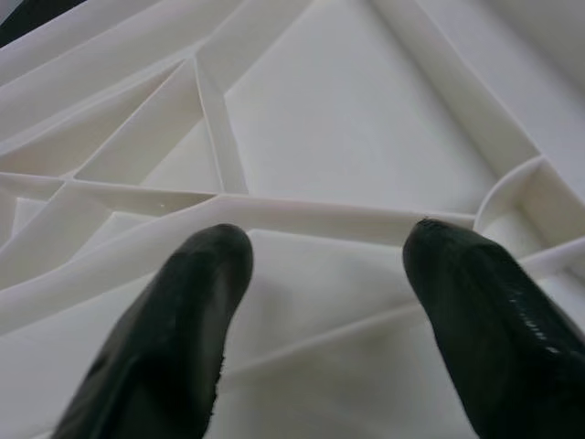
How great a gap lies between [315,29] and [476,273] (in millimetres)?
169

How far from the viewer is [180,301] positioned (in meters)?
0.064

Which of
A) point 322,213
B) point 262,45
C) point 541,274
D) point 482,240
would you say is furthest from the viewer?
point 262,45

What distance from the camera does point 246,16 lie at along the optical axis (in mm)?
196

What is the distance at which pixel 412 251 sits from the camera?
0.312 ft

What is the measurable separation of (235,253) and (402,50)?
0.133 metres

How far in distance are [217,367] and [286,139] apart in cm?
11.6

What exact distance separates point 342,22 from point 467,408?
0.599 feet

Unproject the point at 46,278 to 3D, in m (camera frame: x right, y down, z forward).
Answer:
(-0.109, 0.026, 0.159)

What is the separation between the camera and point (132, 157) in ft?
0.573

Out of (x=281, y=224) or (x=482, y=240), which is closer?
(x=482, y=240)

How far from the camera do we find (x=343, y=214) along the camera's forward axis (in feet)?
0.466

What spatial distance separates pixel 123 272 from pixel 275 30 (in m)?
0.145

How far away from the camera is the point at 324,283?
0.418 feet

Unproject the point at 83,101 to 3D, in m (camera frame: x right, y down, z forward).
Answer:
(-0.123, -0.068, 0.210)

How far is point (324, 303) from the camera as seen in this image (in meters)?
0.122

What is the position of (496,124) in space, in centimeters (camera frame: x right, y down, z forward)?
(7.0, -3.3, 12.8)

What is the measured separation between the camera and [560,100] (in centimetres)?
13.1

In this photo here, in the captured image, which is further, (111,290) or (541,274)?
(111,290)

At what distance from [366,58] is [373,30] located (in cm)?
1.7

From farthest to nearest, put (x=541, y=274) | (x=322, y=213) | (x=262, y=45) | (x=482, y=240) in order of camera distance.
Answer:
1. (x=262, y=45)
2. (x=322, y=213)
3. (x=541, y=274)
4. (x=482, y=240)

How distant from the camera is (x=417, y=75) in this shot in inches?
6.30

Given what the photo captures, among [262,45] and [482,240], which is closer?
[482,240]
